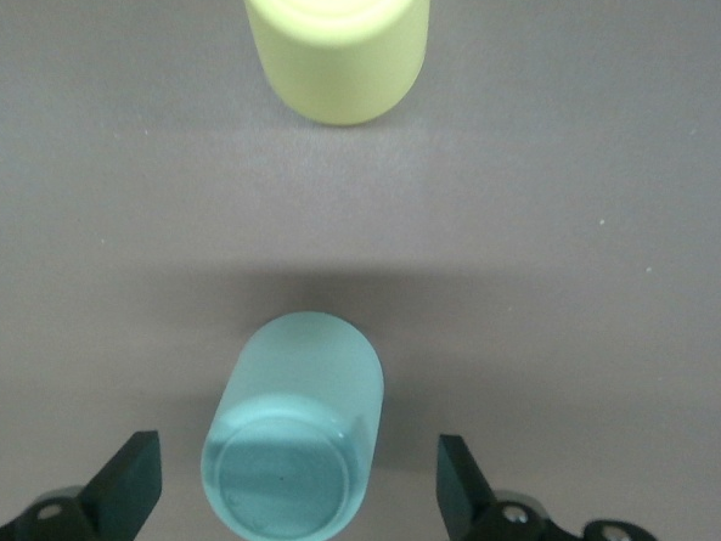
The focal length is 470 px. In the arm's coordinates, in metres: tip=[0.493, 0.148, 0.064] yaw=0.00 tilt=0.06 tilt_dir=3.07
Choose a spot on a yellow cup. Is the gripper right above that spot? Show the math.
Yellow cup: at (341, 45)
Going straight down, the gripper lands at: (304, 446)
Offset right in the picture ≈ 0.014 m
Offset up in the picture ≈ 0.130 m
Picture right, in the arm's axes = (cos(yaw), sin(yaw)) = (cos(0.00), sin(0.00)) = (1.000, 0.000)
Picture up, in the arm's axes = (-sin(yaw), cos(yaw)) = (0.000, 1.000)
Move = offset right · picture right + offset up · picture up = 0.014 · (1.000, 0.000) + 0.130 · (0.000, 1.000) = (0.014, 0.130) m
Target = tip + move = (0.493, 0.148) + (0.014, 0.130) = (0.507, 0.278) m
Distance to move = √(0.014² + 0.130²) = 0.131 m
Lined up (within 0.02 m)? 0.131 ≥ 0.02, so no
